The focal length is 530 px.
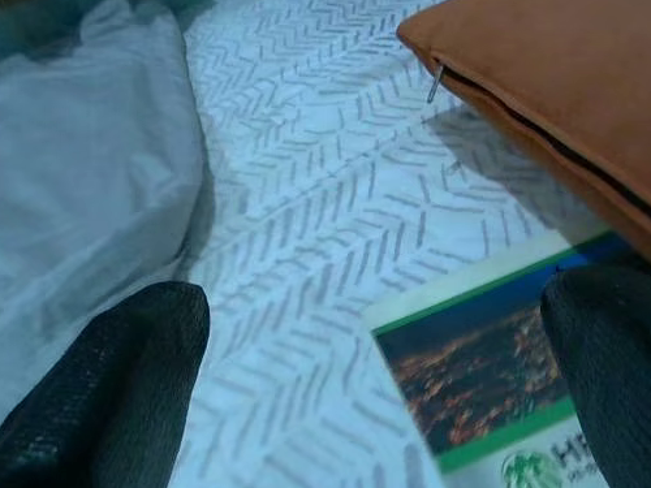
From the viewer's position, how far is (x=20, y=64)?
2.481ft

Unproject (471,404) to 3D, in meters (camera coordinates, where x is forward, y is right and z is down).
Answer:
(0.267, 0.076, 0.083)

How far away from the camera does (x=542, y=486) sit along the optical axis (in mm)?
233

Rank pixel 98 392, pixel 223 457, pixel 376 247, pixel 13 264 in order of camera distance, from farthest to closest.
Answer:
pixel 13 264, pixel 376 247, pixel 223 457, pixel 98 392

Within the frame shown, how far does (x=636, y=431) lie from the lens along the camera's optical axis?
69 millimetres

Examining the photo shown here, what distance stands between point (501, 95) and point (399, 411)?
188mm

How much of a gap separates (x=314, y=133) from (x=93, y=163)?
0.734ft

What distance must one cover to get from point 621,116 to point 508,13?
0.414 ft

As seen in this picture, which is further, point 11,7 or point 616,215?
point 11,7

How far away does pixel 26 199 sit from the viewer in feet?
1.68

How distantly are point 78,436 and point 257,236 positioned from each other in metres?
0.36

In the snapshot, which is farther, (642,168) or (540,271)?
(540,271)

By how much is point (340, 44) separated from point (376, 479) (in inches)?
18.54

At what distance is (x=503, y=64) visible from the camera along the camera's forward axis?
0.31m

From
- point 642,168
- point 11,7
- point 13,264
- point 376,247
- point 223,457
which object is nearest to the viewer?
point 642,168

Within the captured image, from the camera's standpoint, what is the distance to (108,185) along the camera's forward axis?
0.49 meters

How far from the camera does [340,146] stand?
45.7 centimetres

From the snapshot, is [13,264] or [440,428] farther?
[13,264]

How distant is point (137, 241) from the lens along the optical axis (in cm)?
38.2

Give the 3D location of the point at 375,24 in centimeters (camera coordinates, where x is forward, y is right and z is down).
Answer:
(59.3, 5.7, -24.8)

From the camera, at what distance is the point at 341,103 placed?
50.2 centimetres

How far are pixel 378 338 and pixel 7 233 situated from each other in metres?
0.37

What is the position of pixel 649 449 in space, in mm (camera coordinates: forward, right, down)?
(67, 42, 27)
